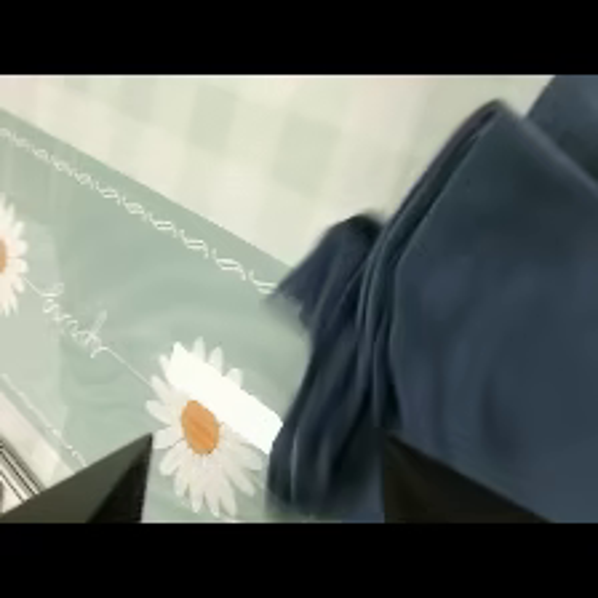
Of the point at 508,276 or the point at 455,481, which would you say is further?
the point at 508,276

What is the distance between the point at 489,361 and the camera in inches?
11.07

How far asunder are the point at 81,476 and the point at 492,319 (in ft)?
0.65

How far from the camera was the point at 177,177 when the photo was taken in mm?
410

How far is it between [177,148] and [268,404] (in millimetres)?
180

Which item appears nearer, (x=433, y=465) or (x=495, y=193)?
(x=433, y=465)

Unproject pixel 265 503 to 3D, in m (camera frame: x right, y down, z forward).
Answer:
(0.004, 0.110, 0.394)

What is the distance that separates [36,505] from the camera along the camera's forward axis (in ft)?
0.46

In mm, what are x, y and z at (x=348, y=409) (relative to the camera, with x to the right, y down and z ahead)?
(49, 43, 335)

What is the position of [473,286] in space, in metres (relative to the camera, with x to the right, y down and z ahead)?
(0.098, -0.021, 0.281)

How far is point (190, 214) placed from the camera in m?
0.41

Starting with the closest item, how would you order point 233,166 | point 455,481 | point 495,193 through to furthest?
1. point 455,481
2. point 495,193
3. point 233,166

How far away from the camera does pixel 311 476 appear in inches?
14.28

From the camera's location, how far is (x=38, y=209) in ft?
1.79

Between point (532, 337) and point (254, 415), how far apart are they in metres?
0.18

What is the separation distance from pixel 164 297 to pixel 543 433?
0.27 metres

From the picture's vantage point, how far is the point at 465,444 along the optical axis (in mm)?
296

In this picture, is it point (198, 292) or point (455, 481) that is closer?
point (455, 481)

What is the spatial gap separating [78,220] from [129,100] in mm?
113

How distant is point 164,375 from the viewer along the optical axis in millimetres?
449

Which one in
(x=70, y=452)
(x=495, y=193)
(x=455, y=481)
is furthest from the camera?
(x=70, y=452)

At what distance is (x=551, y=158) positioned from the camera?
0.25 m

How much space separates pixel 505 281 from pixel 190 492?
27.6 cm
